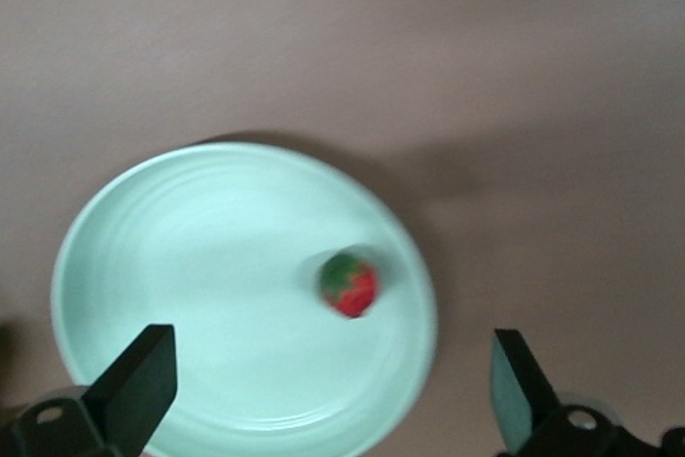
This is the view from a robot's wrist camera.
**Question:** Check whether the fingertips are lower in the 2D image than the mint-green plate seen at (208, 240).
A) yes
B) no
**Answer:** A

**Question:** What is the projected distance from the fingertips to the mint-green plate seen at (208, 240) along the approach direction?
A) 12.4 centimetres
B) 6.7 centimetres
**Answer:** A

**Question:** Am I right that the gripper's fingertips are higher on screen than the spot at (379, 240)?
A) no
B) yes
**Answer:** A

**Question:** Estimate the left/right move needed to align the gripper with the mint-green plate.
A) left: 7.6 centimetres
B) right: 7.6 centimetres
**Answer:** A

